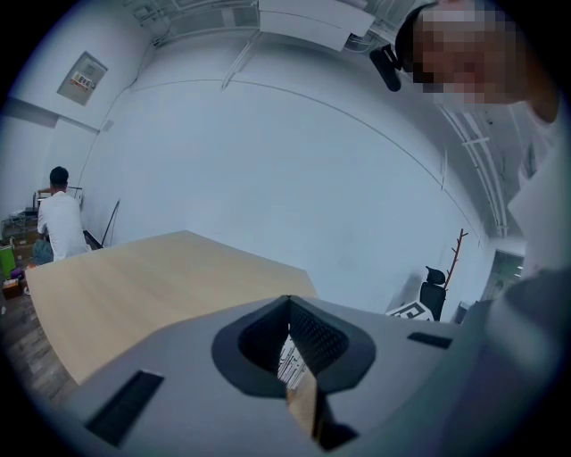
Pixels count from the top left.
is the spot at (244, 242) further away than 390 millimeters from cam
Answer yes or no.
Yes
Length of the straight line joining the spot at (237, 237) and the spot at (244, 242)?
55 millimeters
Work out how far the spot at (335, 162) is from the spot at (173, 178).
1245 millimeters
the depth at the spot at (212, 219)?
900 millimeters
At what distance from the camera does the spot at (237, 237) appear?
925 millimeters
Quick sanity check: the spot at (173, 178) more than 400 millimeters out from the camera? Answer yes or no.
Yes
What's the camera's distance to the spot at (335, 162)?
902 millimeters
